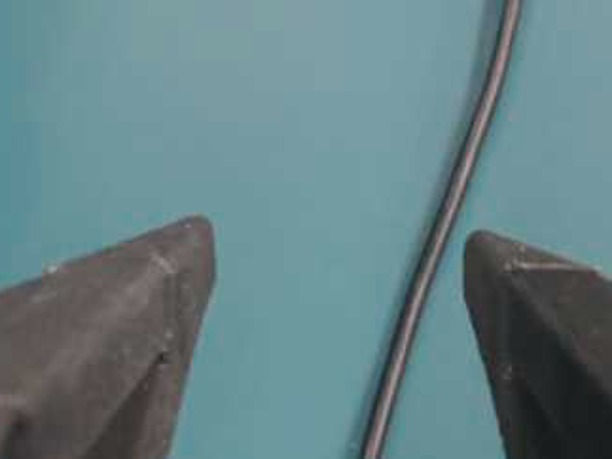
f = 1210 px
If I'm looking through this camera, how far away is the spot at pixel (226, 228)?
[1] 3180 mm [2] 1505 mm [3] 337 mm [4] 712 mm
3
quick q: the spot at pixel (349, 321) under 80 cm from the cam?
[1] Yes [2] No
1
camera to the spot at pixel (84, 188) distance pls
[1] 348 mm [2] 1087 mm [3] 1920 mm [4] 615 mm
1
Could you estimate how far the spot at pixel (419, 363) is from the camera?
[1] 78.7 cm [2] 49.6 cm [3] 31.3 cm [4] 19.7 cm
3
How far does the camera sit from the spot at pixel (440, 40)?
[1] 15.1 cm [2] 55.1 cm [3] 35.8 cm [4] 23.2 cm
3
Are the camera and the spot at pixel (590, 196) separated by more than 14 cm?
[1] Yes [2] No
1
